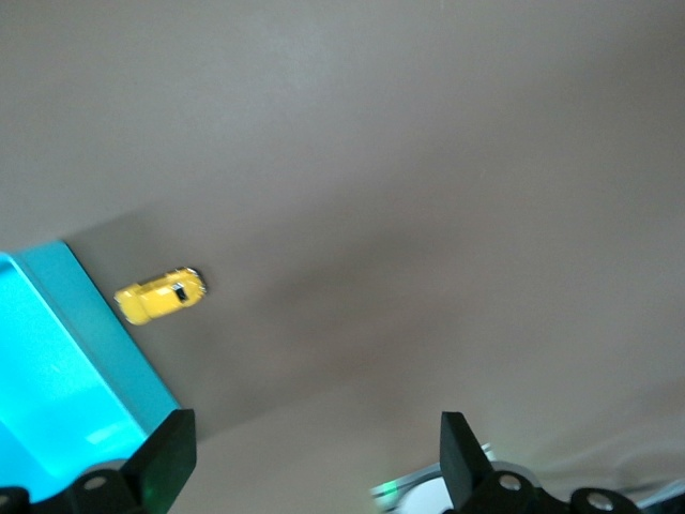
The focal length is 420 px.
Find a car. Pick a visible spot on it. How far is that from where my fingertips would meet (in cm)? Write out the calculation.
Where the fingertips would meet: pixel (319, 418), depth: about 16.4 cm
Car: pixel (157, 297), depth: about 50.2 cm
Forward = object depth - fingertip depth = 50.2 - 16.4 = 33.8 cm
Right of the fingertips: about -21.8 cm
Down from the fingertips: about -1.9 cm
Straight-line distance = sqrt(forward^2 + right^2 + down^2) = sqrt(33.8^2 + (-21.8)^2 + (-1.9)^2) = 40.3 cm
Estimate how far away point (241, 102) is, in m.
0.472
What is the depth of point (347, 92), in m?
0.478
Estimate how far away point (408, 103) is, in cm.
48.7
